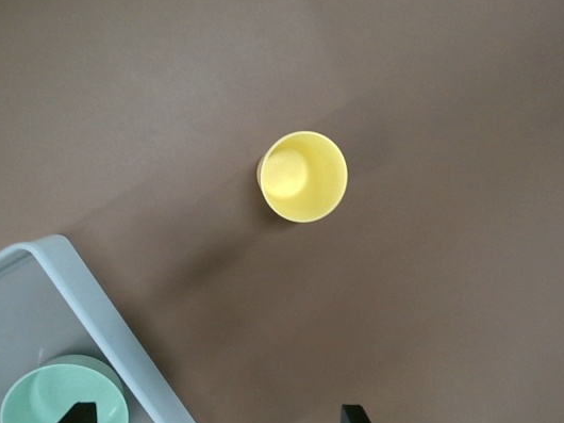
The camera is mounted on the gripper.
1. if the gripper shifts left, is it moving toward the yellow cup? Answer yes or no.
no
2. Which side of the image should the pale mint-green bowl located at x=44, y=394 move toward to become horizontally centred?
right
3. The pale mint-green bowl located at x=44, y=394 won't move. To reach it, does the yellow cup go up or down in the image?
down
